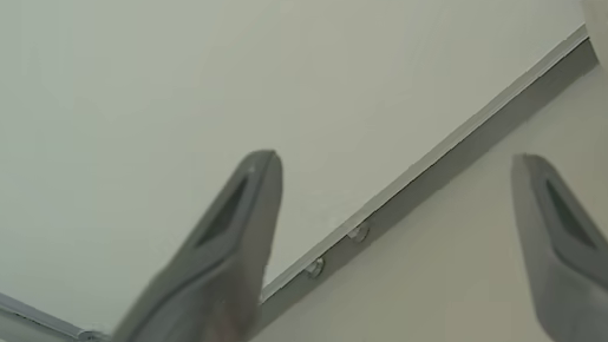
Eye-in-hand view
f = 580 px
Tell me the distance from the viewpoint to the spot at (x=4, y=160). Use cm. I'd say 82.8 centimetres.
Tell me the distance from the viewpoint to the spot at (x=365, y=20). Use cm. I'd say 71.7 centimetres.
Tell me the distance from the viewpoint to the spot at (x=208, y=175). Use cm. I'd say 84.4 centimetres.
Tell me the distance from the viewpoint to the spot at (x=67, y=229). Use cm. I'd say 89.7 centimetres.
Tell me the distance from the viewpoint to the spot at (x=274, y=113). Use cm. I'd say 79.2 centimetres.
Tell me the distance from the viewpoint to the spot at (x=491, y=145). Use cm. I'd say 85.1 centimetres.
